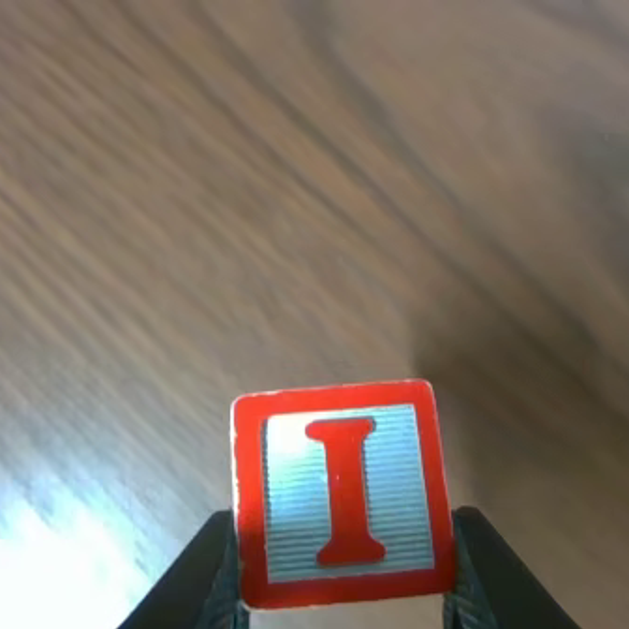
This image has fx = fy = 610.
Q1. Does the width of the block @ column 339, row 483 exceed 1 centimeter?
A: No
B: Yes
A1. B: Yes

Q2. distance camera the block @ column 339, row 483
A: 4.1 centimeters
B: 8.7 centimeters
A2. B: 8.7 centimeters

